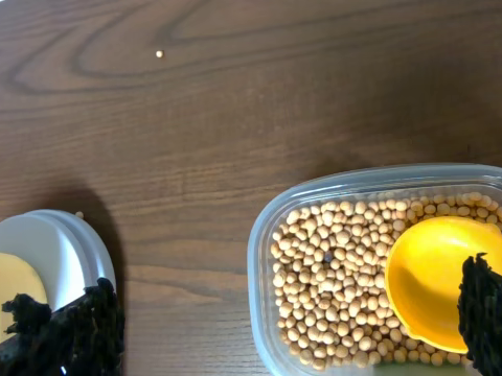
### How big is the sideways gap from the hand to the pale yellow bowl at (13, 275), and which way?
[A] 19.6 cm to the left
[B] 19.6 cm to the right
A

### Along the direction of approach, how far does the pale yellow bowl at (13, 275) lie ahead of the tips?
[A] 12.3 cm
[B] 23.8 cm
A

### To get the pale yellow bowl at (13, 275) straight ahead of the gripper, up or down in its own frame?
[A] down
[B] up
A

